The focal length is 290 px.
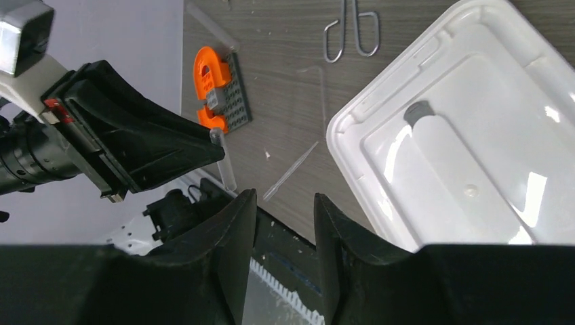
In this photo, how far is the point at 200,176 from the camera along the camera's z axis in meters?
0.667

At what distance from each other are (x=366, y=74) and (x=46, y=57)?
0.297 m

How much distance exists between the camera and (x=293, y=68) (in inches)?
16.51

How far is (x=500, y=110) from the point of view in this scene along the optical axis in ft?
0.822

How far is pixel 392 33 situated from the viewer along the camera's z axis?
310 millimetres

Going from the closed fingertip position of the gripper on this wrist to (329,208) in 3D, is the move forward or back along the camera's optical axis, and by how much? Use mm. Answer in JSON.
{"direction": "back", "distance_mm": 35}

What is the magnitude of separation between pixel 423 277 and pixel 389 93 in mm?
303

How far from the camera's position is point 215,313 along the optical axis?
71 millimetres

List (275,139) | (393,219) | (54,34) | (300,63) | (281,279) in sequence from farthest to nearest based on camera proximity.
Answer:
(54,34) > (281,279) > (275,139) > (300,63) > (393,219)

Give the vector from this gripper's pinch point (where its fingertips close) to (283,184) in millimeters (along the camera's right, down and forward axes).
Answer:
(-6, 17, 322)

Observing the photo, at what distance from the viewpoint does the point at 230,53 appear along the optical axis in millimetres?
506

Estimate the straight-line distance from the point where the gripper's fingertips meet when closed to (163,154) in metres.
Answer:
0.148

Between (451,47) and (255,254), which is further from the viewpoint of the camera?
(255,254)

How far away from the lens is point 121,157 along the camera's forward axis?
0.234 meters

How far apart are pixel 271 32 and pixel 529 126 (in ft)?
1.124

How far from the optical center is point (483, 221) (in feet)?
0.891

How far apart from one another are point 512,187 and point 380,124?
137mm

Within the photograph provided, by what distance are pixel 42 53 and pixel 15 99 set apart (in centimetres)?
4.0

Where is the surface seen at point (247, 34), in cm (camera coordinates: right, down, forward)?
(-6.9, -21.2, 48.0)

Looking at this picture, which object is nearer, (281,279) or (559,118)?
(559,118)

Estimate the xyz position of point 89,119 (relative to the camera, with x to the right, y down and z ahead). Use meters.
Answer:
(-0.145, -0.032, 0.210)

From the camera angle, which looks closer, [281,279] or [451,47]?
[451,47]

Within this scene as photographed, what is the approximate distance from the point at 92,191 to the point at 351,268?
2.605 ft

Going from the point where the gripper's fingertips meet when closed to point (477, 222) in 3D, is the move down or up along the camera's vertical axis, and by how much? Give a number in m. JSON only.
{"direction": "down", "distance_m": 0.039}

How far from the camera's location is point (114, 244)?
46.0cm

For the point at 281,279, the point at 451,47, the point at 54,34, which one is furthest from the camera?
the point at 54,34

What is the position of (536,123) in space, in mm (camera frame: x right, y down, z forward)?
(200, -33, 235)
